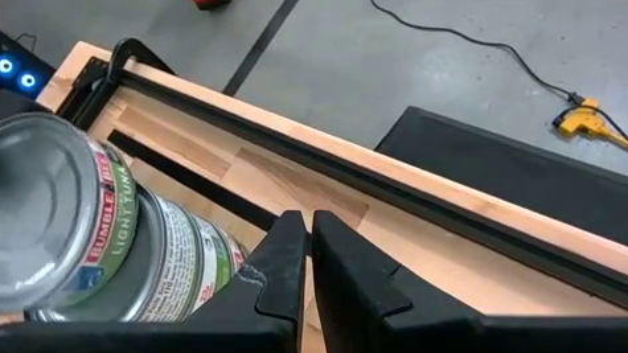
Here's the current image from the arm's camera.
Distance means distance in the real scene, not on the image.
(1) Please determine how far apart the spot at pixel (358, 76) and the spot at pixel (265, 279) are. Reply in plain English.
Solution: Estimated: 1.55 m.
(2) Is the spot at pixel (559, 89) farther from the camera than the spot at pixel (509, 292), or is it the other way around? Reply in plain English.
Solution: The spot at pixel (559, 89) is further.
(3) From this vantage point, how far off is the spot at pixel (265, 279)? Reply in plain English.
Solution: It's about 0.07 m away.
(4) Please tell me the depth of the spot at pixel (221, 258) as seen from the camera. Reply in plain English.
Solution: It's roughly 0.23 m from the lens.
(5) Find the depth of the spot at pixel (19, 39). Reply in plain English.
Solution: It's 2.78 m away.
(6) Can you tell how far the spot at pixel (358, 76) is from the camera? Reply in plain English.
Solution: That's 1.57 m.
(7) Could you work out the distance between the spot at pixel (509, 292) and the spot at pixel (19, 39)? Reply in plain English.
Solution: Best guess: 3.45 m.
(8) The spot at pixel (405, 85) is how far from the camera? Reply in plain English.
Solution: Close to 1.48 m.
